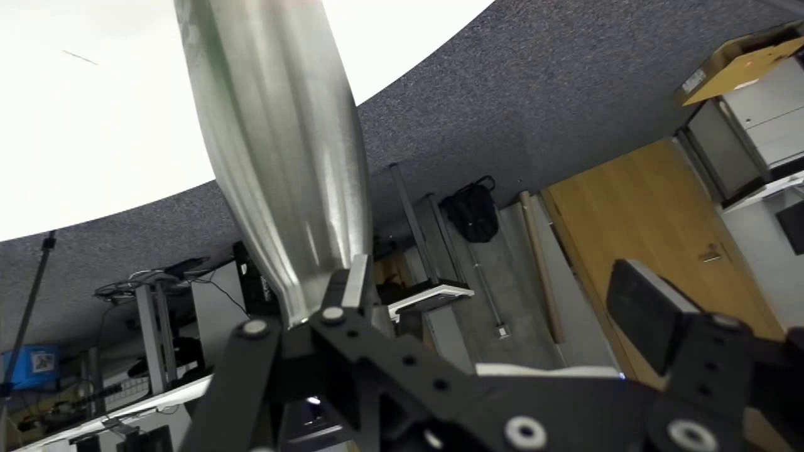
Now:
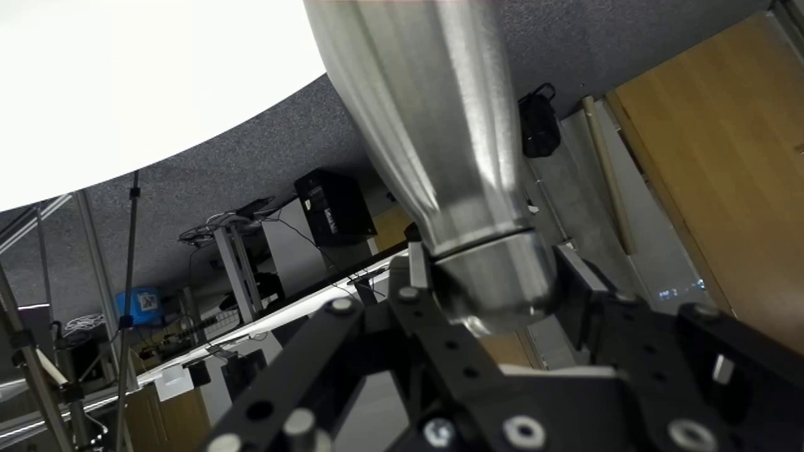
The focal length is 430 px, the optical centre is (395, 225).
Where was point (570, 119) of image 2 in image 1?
[508, 210]
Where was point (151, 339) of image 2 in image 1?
[37, 407]
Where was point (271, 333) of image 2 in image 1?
[183, 406]
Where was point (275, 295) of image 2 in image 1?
[194, 363]
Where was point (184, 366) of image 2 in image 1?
[72, 442]
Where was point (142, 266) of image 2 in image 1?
[44, 321]
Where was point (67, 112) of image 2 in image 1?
out of view
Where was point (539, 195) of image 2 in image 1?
[476, 279]
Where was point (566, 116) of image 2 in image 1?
[505, 207]
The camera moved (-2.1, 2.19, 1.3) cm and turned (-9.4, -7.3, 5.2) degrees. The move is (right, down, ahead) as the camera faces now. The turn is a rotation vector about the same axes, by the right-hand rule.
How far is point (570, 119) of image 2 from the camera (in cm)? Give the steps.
Same point in image 1: (508, 210)
Lens distortion: small
Corrected for the turn = (508, 210) rotated by (9.4, 7.3, -5.2) degrees = (567, 122)
Disparity in x = 567 − 570 = -3 px, too small to triangulate
Depth by eye ≈ 340.5 cm
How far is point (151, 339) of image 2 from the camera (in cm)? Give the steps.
Same point in image 1: (37, 407)
Lens distortion: small
Corrected for the turn = (37, 407) rotated by (9.4, 7.3, -5.2) degrees = (149, 342)
Disparity in y = 342 − 339 = 3 px, too small to triangulate
Depth by eye ≈ 414.8 cm
